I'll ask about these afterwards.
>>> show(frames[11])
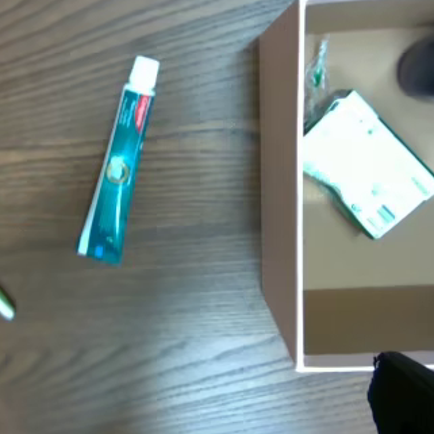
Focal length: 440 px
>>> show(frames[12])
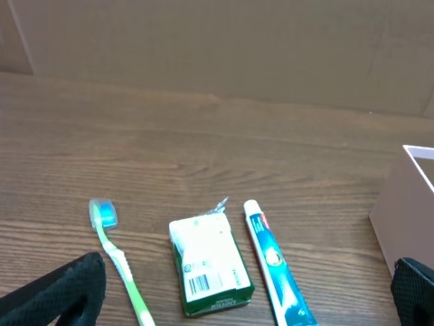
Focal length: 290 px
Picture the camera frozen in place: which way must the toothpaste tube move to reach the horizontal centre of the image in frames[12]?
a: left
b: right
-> a
